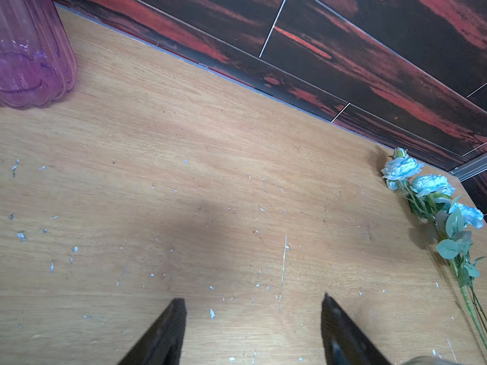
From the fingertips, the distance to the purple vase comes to 10.8 in.
